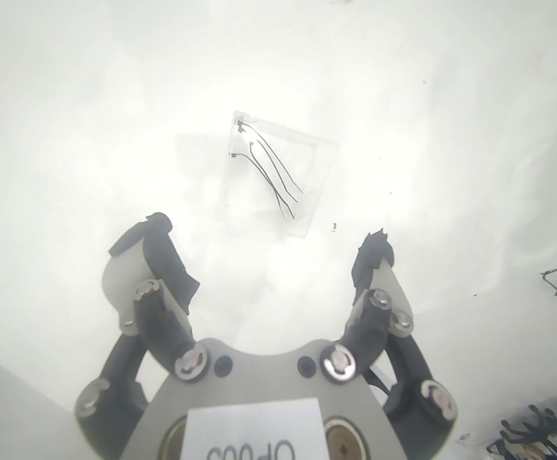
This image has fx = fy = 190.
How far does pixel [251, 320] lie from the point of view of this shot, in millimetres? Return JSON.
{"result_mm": 286}
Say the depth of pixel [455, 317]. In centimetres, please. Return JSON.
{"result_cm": 34.2}
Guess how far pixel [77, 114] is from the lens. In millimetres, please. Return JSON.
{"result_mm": 175}
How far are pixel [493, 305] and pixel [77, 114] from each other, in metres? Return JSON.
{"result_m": 0.641}
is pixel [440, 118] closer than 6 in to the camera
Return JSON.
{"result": false}
